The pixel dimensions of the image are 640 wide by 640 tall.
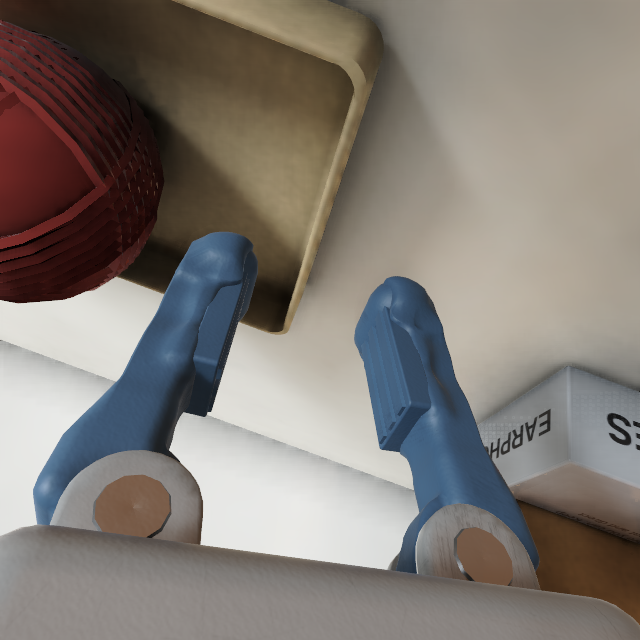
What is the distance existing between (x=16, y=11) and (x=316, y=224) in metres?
0.11

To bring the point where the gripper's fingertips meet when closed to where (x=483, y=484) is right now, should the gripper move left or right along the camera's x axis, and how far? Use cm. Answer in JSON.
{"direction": "right", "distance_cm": 3.1}

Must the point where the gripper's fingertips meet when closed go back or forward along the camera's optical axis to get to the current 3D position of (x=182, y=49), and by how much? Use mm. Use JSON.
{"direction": "forward", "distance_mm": 19}

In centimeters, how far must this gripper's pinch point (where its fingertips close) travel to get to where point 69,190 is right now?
7.0

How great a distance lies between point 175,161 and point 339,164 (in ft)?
0.25

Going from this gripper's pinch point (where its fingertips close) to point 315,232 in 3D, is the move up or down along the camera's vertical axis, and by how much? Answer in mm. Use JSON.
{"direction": "up", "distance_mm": 22}

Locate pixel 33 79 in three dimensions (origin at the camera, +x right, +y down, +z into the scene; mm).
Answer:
(-73, -61, 122)

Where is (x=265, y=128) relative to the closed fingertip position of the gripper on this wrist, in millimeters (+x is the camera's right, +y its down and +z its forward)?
(-15, -56, 33)

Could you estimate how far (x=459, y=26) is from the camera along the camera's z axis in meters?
0.12

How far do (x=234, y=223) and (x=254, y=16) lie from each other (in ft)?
0.31

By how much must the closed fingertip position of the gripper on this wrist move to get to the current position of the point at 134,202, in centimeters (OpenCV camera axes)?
(-5.3, -2.9, 2.1)

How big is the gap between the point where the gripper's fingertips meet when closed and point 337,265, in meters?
0.08

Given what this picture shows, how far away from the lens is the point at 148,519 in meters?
0.06

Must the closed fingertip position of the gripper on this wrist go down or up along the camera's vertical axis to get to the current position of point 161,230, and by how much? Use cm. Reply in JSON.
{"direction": "up", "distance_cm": 3.3}

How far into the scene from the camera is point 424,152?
0.15 metres

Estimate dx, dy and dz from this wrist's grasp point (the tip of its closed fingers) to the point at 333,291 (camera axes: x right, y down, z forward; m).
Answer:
(0.009, -0.006, 0.096)

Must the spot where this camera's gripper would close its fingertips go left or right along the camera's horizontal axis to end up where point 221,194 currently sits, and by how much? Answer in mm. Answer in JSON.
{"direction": "left", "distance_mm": 35}

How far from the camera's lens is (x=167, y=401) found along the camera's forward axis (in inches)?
3.05

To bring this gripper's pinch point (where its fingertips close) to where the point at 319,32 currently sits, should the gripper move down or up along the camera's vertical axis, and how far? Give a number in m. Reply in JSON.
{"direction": "up", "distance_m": 0.060}

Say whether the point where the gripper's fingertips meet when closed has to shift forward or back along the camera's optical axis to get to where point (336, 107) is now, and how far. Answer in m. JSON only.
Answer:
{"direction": "forward", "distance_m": 0.020}
